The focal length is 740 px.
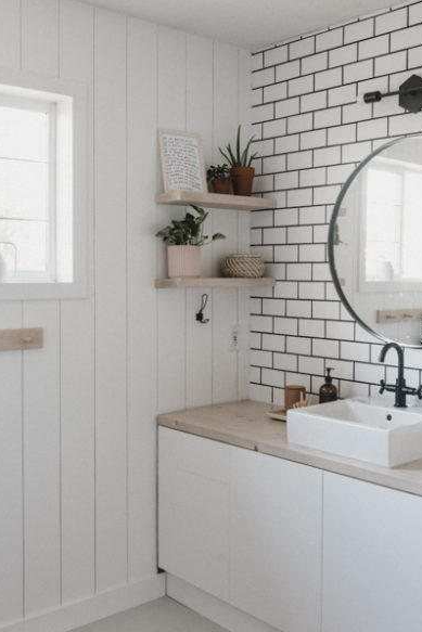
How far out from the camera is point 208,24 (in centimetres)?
335

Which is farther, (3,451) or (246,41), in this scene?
(246,41)

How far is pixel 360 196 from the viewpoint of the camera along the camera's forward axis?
3.20 metres

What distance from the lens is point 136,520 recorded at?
3.41m

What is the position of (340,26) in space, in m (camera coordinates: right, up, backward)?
(0.59, 1.31, -3.29)

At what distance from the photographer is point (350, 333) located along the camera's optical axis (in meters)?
3.28

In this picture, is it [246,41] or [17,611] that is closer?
[17,611]

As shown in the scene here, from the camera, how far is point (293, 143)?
139 inches

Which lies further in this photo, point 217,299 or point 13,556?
point 217,299

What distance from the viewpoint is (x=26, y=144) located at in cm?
313

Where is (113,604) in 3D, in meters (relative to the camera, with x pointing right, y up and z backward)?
(-0.43, -1.28, -3.33)

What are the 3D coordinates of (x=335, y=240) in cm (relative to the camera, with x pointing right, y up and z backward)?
(56, 34, -331)

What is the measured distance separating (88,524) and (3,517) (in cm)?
39

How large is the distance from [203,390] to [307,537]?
1.06 m

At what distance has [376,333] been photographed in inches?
124

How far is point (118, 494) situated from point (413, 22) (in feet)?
7.85

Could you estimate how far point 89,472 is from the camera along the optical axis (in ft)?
10.6

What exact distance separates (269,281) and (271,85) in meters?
0.99

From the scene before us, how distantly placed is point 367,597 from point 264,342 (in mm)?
1496

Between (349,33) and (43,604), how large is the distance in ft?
9.16

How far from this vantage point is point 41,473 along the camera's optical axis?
3.10 meters
